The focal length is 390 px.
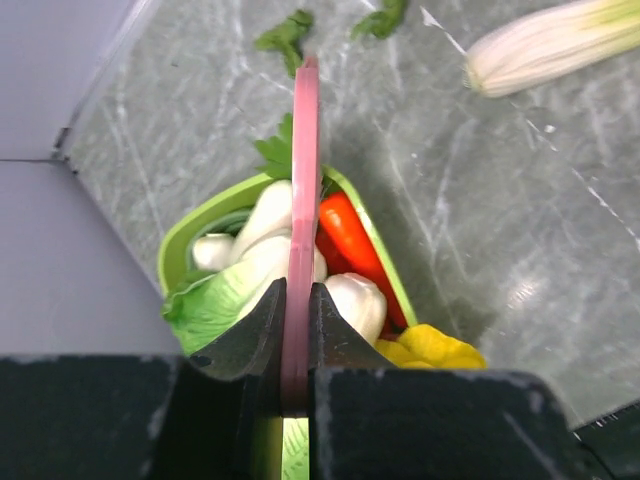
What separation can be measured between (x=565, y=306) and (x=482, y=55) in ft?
0.83

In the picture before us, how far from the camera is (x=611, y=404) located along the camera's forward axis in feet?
1.25

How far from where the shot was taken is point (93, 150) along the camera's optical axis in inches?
23.70

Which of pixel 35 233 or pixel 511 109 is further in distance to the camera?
pixel 35 233

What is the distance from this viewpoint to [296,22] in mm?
418

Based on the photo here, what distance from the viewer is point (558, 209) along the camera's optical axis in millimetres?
374

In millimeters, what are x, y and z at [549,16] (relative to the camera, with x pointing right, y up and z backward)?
(192, 188, -322)

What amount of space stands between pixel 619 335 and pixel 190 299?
1.340 ft

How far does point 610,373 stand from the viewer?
37.7cm

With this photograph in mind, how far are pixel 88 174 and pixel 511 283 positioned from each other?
0.62 meters

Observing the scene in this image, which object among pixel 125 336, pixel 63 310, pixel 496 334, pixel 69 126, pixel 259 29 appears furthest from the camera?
pixel 69 126

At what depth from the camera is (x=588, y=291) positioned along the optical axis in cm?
37.4

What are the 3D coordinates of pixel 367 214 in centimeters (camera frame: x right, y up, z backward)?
(4.6, 2.6, -36.7)

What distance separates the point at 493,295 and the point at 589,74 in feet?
0.73

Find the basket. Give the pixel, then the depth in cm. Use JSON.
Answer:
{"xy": [185, 235], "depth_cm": 46.7}

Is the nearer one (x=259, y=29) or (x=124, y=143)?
(x=259, y=29)

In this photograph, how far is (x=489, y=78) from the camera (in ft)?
1.13

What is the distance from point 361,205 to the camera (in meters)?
0.37
